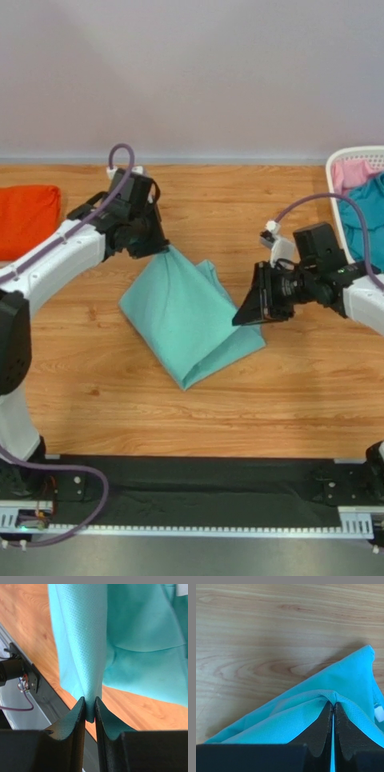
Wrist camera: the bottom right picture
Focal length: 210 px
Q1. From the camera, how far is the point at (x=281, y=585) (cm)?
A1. It's 22.4 cm away.

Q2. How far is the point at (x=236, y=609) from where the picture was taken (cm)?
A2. That's 22.3 cm.

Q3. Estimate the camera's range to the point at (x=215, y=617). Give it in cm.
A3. 22.2 cm.

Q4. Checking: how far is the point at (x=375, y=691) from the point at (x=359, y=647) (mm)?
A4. Around 64 mm, point to point.

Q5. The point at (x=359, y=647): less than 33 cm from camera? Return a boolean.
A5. true

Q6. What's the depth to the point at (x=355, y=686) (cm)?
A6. 24.2 cm from the camera.

